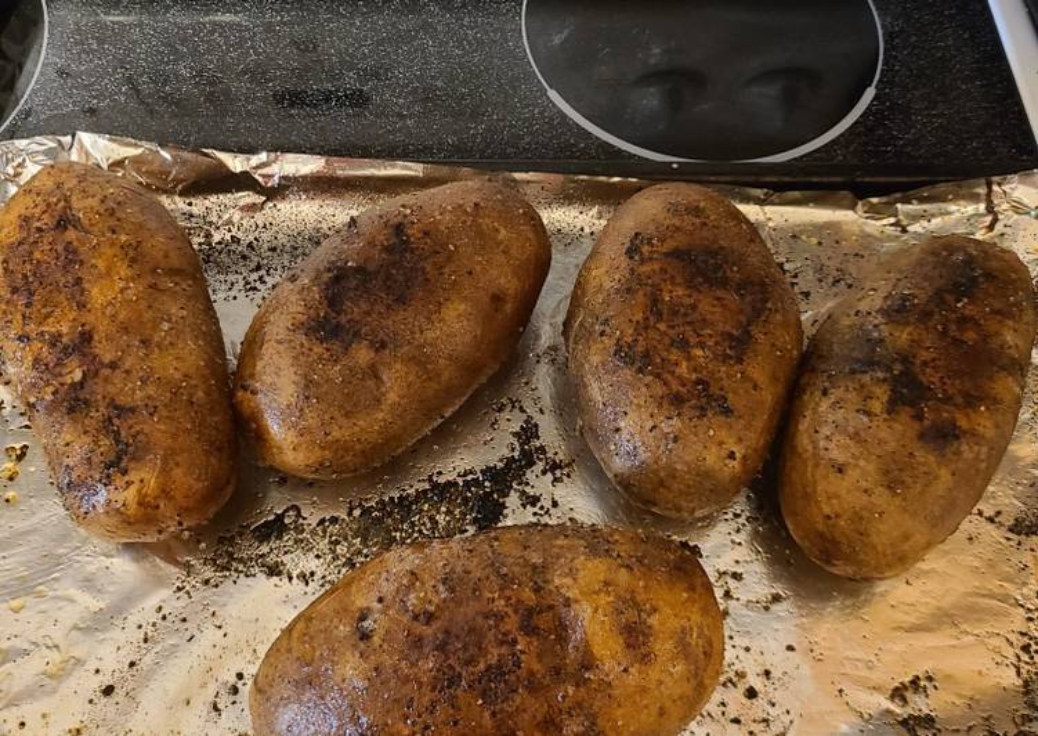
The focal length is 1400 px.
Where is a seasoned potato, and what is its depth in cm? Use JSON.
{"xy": [680, 347], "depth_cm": 48.0}
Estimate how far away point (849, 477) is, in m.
0.470
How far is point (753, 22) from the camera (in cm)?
67.3
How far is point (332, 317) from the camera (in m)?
0.493
